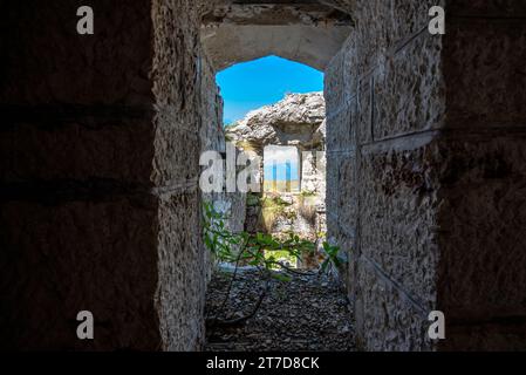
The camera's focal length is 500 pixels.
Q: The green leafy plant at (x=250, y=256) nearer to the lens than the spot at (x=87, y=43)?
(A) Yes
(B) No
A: B
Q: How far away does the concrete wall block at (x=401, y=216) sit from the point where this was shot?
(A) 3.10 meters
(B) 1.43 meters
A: B
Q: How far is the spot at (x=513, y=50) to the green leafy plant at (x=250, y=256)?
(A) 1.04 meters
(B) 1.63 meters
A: B
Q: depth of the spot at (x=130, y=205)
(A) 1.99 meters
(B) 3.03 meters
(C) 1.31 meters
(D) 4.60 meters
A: C
